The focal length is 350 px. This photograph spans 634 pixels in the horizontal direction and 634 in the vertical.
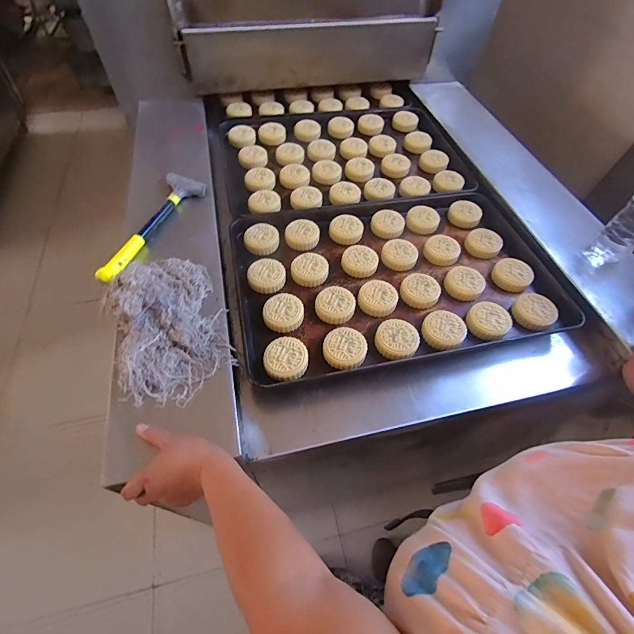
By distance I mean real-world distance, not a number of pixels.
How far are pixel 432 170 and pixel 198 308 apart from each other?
69.7 cm

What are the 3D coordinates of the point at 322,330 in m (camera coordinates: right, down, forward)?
(0.010, 0.023, 0.613)

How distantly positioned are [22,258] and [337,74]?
5.914 feet

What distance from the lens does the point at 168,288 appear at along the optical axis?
21.91 inches

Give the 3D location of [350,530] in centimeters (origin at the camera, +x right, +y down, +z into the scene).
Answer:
(11.3, 73.0, 119.1)

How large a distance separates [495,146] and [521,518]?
3.052ft

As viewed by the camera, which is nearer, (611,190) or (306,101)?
(306,101)

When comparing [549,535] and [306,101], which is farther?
[306,101]

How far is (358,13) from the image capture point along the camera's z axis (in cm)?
93.4

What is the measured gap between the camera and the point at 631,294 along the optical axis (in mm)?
657

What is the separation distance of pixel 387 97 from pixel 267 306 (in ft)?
2.85

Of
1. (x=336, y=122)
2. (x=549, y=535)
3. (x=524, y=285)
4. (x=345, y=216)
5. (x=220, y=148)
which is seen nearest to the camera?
(x=549, y=535)

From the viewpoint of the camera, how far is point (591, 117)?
4.706ft

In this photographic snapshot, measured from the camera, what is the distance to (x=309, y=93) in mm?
1073

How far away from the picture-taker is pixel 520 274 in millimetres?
681

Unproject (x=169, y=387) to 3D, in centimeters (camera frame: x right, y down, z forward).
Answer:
(-21.7, 10.3, 51.1)

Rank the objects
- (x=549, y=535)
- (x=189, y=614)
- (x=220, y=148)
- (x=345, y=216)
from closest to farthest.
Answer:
(x=549, y=535) → (x=345, y=216) → (x=220, y=148) → (x=189, y=614)

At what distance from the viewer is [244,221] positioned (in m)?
0.73

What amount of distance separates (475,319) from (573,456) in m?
0.34

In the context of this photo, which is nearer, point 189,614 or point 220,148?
point 220,148

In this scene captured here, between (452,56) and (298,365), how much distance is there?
1.11 metres

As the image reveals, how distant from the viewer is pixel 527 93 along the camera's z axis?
5.022ft

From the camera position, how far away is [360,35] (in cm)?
97.8
